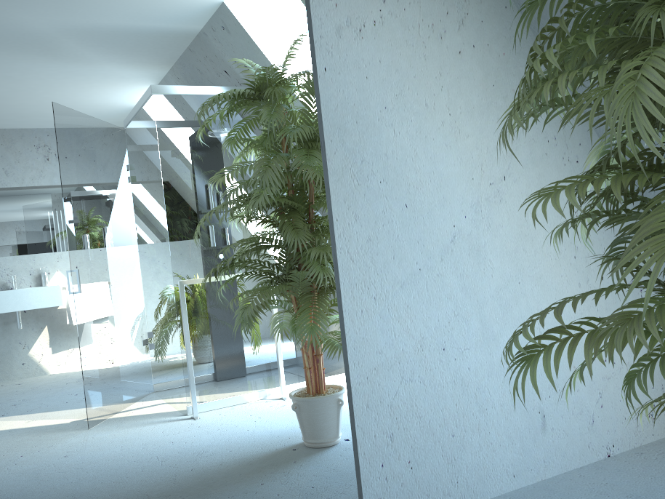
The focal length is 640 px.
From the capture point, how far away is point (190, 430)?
186 centimetres

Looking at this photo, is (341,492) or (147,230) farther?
(341,492)

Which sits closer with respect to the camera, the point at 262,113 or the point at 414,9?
the point at 262,113

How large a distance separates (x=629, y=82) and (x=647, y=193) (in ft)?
5.82

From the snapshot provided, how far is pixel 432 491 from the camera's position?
7.26 feet

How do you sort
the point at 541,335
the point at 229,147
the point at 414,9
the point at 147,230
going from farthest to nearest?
the point at 414,9 > the point at 229,147 > the point at 147,230 > the point at 541,335

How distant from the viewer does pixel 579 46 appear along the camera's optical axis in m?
1.31

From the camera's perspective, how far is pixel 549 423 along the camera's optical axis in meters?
2.48

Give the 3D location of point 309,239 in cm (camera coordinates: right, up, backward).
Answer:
(-7, 3, -206)

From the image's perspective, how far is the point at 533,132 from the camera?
2.51m

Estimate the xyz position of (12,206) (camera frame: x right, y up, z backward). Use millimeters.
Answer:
(-835, 113, -1674)

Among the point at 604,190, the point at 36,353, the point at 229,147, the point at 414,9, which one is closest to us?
the point at 604,190

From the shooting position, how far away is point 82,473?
1.72 meters

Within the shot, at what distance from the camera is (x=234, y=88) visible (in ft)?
6.47

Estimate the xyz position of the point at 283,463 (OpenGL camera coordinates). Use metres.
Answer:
(-0.15, -0.66, -1.99)

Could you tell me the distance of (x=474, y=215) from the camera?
7.74ft

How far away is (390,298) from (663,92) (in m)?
1.15

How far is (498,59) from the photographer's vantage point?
245 centimetres

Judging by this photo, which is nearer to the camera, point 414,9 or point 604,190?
point 604,190

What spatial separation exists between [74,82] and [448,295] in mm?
1382

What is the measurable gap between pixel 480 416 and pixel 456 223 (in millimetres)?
700

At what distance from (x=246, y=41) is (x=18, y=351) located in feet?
3.65

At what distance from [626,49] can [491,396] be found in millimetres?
1399
